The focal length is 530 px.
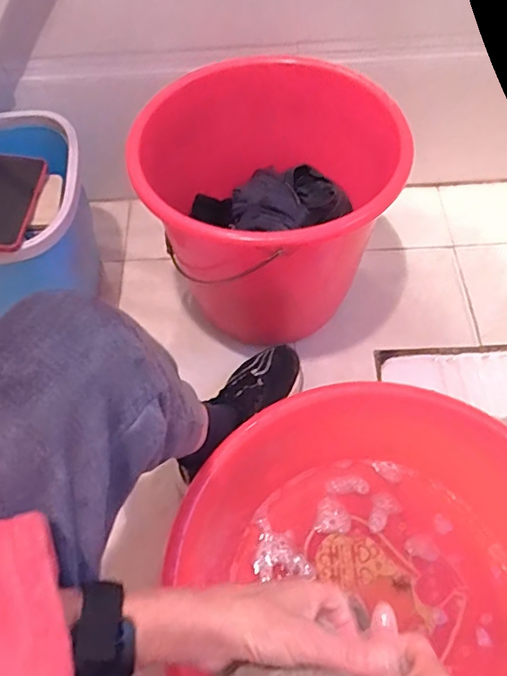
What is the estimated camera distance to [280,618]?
12.84 inches

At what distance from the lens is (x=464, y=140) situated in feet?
3.29

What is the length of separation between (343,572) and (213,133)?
2.190ft

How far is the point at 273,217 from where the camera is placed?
789 mm

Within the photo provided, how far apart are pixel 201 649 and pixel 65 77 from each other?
2.809 feet

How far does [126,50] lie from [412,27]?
453mm

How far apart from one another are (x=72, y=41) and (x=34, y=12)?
6.6cm

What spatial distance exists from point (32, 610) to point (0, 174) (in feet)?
2.13

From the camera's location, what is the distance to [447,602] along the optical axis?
26.76 inches

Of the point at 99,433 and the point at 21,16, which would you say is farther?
the point at 21,16

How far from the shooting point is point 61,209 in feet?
2.36

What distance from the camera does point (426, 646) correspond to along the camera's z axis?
1.257 feet

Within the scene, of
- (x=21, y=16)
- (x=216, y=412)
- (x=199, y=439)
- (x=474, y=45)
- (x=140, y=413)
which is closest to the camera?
(x=140, y=413)

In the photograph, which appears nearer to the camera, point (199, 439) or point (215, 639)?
point (215, 639)

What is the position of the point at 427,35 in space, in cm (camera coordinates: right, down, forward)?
(27.3, -47.3, 83.8)

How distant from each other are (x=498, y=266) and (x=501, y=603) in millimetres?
572

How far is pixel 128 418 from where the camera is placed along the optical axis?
36.8cm

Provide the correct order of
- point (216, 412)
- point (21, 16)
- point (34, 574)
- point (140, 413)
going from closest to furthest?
point (34, 574) < point (140, 413) < point (216, 412) < point (21, 16)

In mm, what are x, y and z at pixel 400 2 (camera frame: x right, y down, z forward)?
(230, -522, 832)

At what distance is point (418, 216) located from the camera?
40.50 inches

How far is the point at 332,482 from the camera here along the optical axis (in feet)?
2.51

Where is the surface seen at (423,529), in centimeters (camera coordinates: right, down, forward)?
(23.0, 25.9, 72.5)

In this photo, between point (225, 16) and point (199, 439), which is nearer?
point (199, 439)
